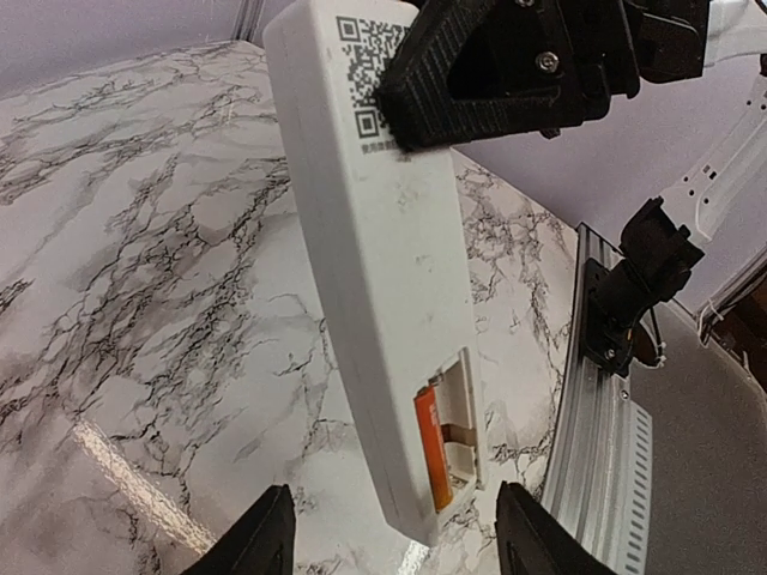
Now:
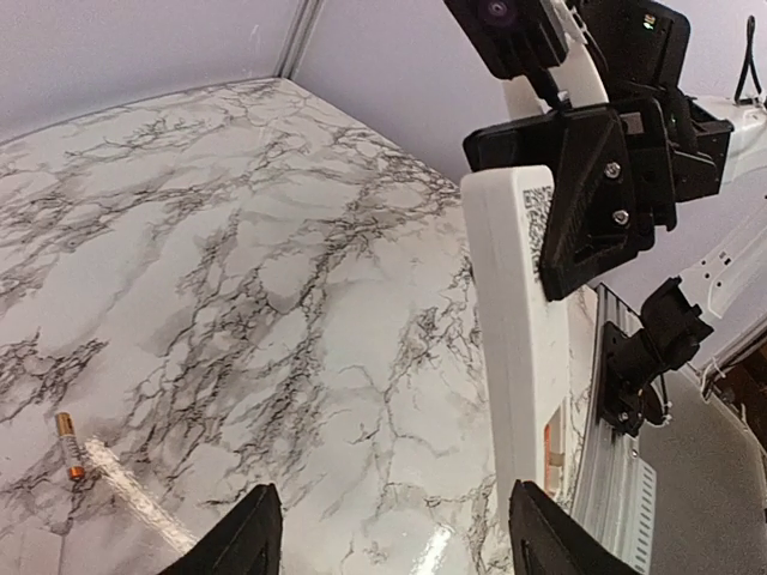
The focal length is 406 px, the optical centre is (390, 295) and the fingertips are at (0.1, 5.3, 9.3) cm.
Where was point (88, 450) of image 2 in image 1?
[2, 386]
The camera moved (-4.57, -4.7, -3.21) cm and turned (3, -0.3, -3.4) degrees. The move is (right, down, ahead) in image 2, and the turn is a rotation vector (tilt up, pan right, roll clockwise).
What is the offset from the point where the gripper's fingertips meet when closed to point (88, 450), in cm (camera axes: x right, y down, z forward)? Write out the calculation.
Match in image 1: (2, 386)
Lens distortion: too large to triangulate
Depth by eye ≈ 18.9 cm
Right of the camera ≈ -18.6 cm
Down from the camera ≈ 9.5 cm
Offset = (right, down, depth) − fingertips = (-18.6, 9.5, 18.9) − (0.1, 5.3, 9.3) = (-18.7, 4.2, 9.6) cm
Would the fingertips close on that exact spot? no
